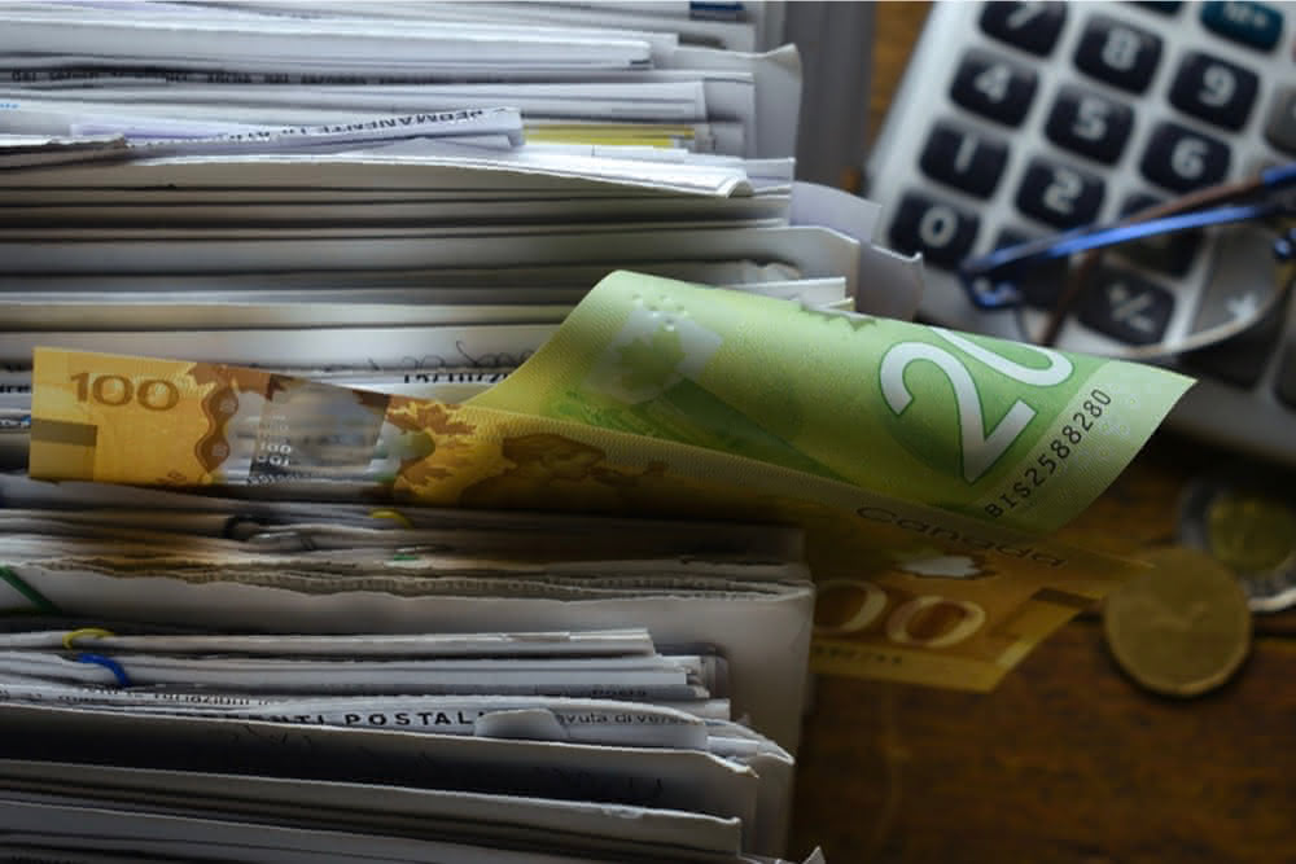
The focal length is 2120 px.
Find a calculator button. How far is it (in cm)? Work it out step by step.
Pixel: (1126, 306)
Opposite edges: (1085, 292), (1169, 321)
Size in pixels = √((1169 − 1085)² + (321 − 292)²) = 89 px
Real size ≈ 1.5 cm
Distance from the camera = focal length × real size / size in pixels = 2120 × 1.5 / 89 = 35.7 cm
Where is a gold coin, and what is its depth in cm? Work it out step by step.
Pixel: (1180, 623)
Opposite edges: (1146, 687), (1213, 558)
Size in pixels = √((1213 − 1146)² + (687 − 558)²) = 145 px
Real size ≈ 2.6 cm
Distance from the camera = focal length × real size / size in pixels = 2120 × 2.6 / 145 = 38.0 cm
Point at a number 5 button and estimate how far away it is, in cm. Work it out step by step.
Pixel: (1089, 125)
Opposite edges: (1050, 112), (1128, 137)
Size in pixels = √((1128 − 1050)² + (137 − 112)²) = 82 px
Real size ≈ 1.4 cm
Distance from the camera = focal length × real size / size in pixels = 2120 × 1.4 / 82 = 36.2 cm
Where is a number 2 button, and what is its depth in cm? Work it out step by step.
Pixel: (1059, 194)
Opposite edges: (1021, 185), (1100, 205)
Size in pixels = √((1100 − 1021)² + (205 − 185)²) = 81 px
Real size ≈ 1.4 cm
Distance from the camera = focal length × real size / size in pixels = 2120 × 1.4 / 81 = 36.6 cm
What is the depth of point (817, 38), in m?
0.323
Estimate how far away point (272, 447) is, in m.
0.280
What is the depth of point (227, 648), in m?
0.277
